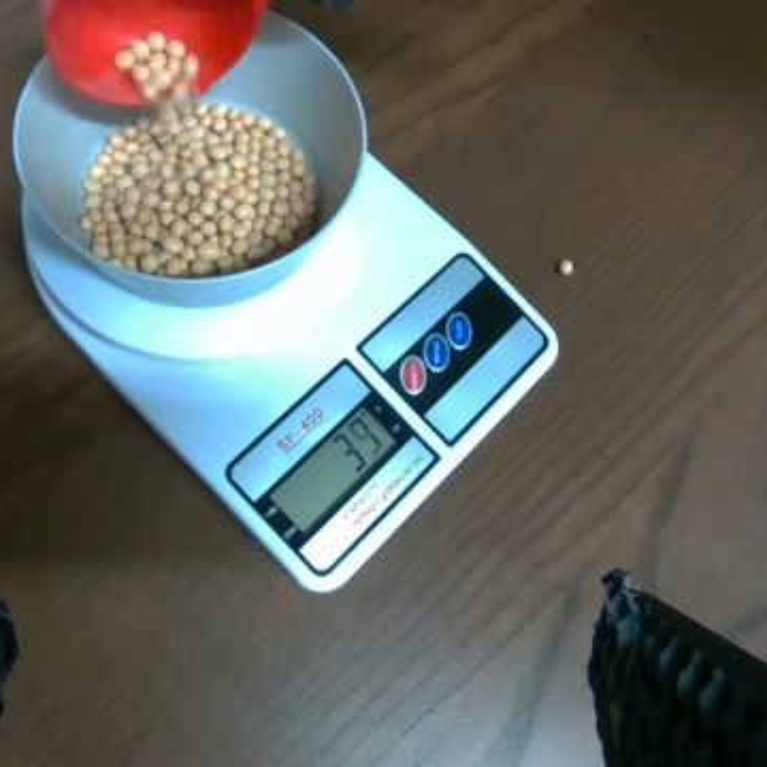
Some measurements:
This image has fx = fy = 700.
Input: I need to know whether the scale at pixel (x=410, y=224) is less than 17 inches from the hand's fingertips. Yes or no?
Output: Yes.
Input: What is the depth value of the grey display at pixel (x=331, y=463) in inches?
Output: 10.6 inches.
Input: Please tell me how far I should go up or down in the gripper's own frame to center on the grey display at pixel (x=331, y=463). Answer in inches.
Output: Down: 2.9 inches.
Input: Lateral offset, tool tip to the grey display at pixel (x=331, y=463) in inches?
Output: Right: 0.4 inches.
